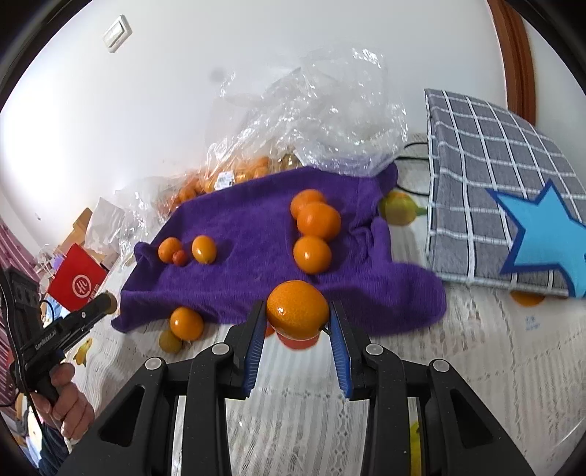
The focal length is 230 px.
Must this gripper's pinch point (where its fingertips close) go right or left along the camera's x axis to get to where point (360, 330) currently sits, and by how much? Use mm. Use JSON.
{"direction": "right", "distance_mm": 27}

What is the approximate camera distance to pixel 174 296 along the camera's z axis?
0.642 feet

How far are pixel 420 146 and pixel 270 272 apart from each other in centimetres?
29.8

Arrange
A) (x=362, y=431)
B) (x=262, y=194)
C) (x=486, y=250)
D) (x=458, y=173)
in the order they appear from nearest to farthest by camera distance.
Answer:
1. (x=362, y=431)
2. (x=486, y=250)
3. (x=458, y=173)
4. (x=262, y=194)

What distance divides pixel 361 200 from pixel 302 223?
0.06 meters

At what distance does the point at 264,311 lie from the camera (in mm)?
111

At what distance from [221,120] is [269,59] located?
0.556ft

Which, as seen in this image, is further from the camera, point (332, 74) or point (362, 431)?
point (332, 74)

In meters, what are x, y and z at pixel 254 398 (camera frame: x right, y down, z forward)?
(-0.032, 0.112, 0.139)

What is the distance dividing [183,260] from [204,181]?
248mm

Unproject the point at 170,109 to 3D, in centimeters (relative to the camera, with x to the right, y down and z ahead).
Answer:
(-30.6, -33.7, 40.2)

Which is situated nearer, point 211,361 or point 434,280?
point 211,361

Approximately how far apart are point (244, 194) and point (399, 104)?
256 mm

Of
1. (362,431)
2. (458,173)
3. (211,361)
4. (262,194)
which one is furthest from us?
(262,194)

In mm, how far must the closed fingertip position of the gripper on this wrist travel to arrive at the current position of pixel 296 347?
52

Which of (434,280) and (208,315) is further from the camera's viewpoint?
(208,315)

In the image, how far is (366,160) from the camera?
243 millimetres

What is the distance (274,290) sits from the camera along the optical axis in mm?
117

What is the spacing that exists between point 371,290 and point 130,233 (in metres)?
0.50

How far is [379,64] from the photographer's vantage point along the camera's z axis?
0.17 m

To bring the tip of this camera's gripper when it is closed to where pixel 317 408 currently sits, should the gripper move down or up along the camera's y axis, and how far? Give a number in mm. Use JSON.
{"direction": "down", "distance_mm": 69}

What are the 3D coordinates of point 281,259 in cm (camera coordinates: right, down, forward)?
(-1.6, 1.0, 23.1)

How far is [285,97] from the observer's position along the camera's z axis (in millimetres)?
343

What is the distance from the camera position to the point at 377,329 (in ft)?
0.46

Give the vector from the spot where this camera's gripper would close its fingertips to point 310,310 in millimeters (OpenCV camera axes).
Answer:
(5, -7, -25)

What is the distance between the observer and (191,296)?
18.7 centimetres

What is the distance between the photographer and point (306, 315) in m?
0.10
